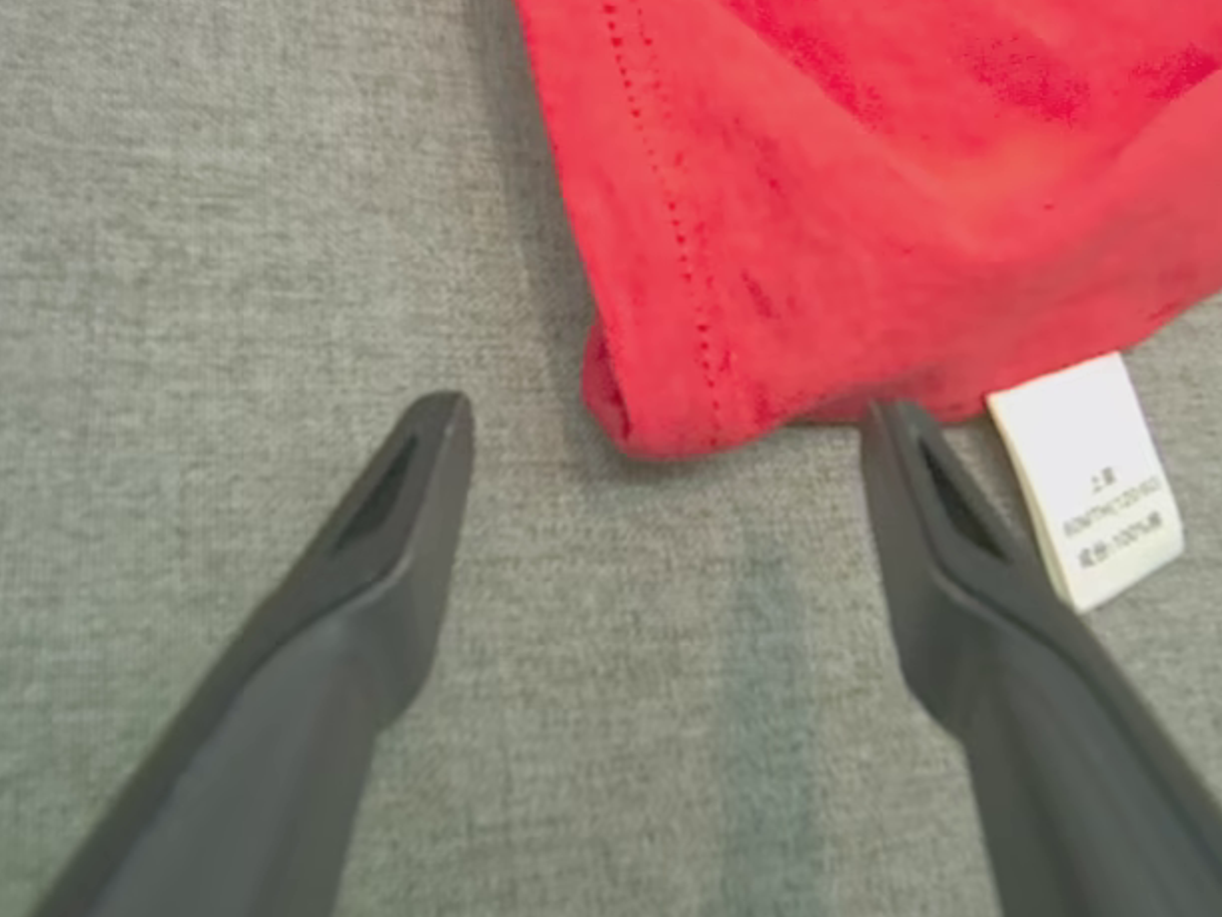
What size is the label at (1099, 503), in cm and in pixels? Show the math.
True size ≈ 3.1 cm
Opposite edges: (1052, 375), (1129, 585)
Apparent size = √((1129 − 1052)² + (585 − 375)²) = 224 px
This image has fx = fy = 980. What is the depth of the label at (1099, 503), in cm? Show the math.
Depth = focal length × true size ÷ apparent size = 980 × 3.1 ÷ 224 = 13.6 cm
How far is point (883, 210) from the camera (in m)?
0.124
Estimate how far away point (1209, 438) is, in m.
0.155
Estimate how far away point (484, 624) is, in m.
0.106
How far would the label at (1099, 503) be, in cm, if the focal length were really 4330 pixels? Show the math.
Depth = focal length × true size ÷ apparent size = 4330 × 3.1 ÷ 224 = 59.9 cm
